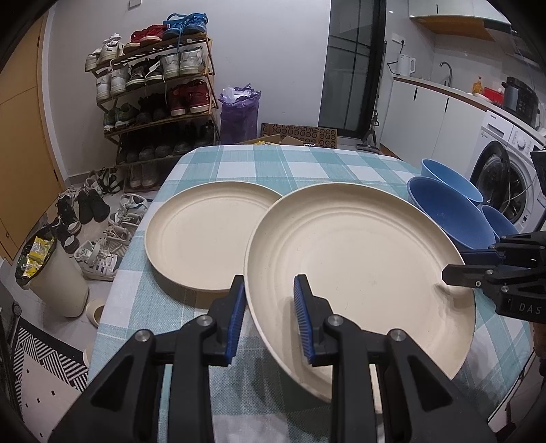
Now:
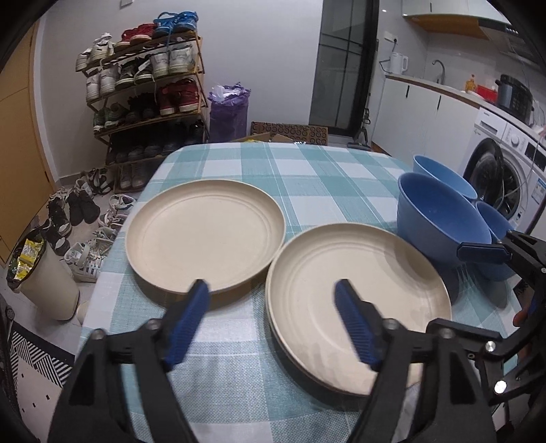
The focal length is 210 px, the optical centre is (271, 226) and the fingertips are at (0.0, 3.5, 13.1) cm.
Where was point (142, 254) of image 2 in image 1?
[161, 253]
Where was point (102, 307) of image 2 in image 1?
[121, 304]
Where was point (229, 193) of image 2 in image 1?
[245, 195]
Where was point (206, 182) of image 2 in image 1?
[223, 183]
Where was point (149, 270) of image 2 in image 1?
[168, 268]
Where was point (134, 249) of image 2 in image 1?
[153, 248]
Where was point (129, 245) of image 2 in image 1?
[148, 244]
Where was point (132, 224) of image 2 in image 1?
[151, 223]
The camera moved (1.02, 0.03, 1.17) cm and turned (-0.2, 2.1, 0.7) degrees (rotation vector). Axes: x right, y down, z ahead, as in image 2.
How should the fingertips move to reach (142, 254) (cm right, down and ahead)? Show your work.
Match in image 1: (161, 253)
Lens distortion: too large to triangulate
Depth by eye ≈ 21.4 cm
Right of the camera ≈ -15.3 cm
Down from the camera ≈ 3.3 cm
From the fingertips = (right, down, depth) − fingertips = (-15.3, 3.3, 21.4) − (0.0, 3.5, 13.1) = (-15.3, -0.2, 8.3) cm
Between the fingers? no
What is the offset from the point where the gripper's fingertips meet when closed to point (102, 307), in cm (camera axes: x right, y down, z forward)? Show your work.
Match in image 1: (121, 304)
Lens distortion: too large to triangulate
Depth by eye ≈ 15.9 cm
Right of the camera ≈ -18.2 cm
Down from the camera ≈ 8.7 cm
From the fingertips = (right, down, depth) − fingertips = (-18.2, 8.7, 15.9) − (0.0, 3.5, 13.1) = (-18.2, 5.2, 2.8) cm
Between the fingers? no
